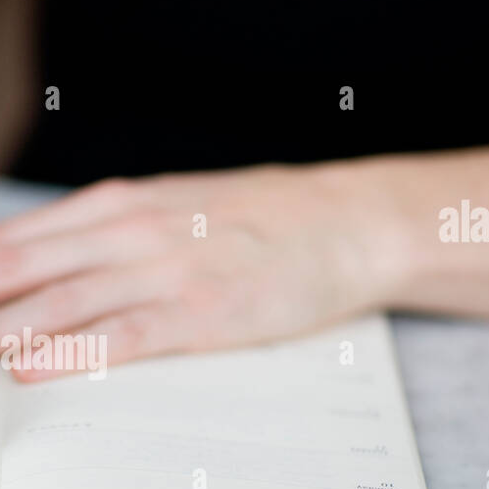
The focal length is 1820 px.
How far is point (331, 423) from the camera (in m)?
0.628
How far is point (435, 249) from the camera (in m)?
0.714
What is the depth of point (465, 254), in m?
0.716
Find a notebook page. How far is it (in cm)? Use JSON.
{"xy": [226, 448], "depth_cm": 60.6}
